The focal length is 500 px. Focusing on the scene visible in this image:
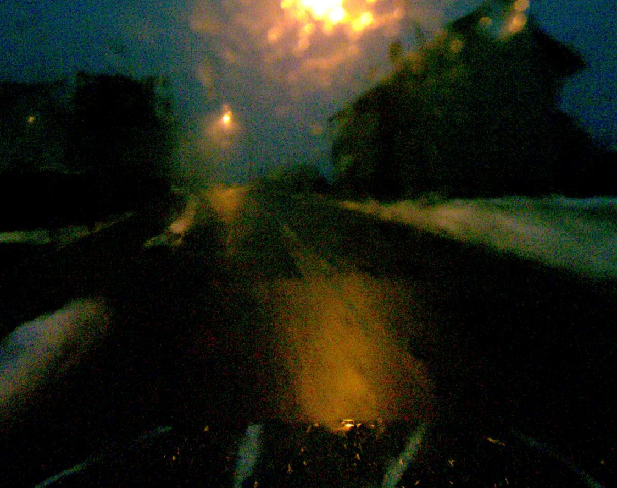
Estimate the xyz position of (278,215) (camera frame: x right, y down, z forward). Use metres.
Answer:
(-1.24, -1.09, 19.03)

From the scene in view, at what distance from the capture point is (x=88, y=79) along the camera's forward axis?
595 inches

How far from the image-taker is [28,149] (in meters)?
30.7

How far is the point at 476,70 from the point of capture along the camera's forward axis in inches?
1107

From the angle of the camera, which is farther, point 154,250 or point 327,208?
point 327,208

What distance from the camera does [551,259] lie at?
8.88 m

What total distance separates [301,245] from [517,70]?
74.8 feet

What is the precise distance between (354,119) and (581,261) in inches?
1077

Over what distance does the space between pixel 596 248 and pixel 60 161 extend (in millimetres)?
37066

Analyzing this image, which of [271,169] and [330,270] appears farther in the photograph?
[271,169]

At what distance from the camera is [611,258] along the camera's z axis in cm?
843

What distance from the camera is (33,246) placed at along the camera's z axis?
9340 mm

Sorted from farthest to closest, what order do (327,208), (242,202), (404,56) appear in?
(404,56)
(242,202)
(327,208)

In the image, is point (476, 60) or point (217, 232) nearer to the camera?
point (217, 232)

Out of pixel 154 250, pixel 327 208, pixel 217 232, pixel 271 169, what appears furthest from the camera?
pixel 271 169

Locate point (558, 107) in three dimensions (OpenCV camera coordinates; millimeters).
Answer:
(13841, -7735, 29040)

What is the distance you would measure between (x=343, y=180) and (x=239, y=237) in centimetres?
2615

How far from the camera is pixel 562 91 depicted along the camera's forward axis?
2897 cm

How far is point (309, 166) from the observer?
189 ft

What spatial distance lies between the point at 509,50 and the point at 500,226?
20.4 metres

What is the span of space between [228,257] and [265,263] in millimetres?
1138

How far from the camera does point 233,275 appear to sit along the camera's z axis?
803cm

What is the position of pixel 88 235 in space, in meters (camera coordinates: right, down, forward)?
(-5.10, -0.18, 11.10)
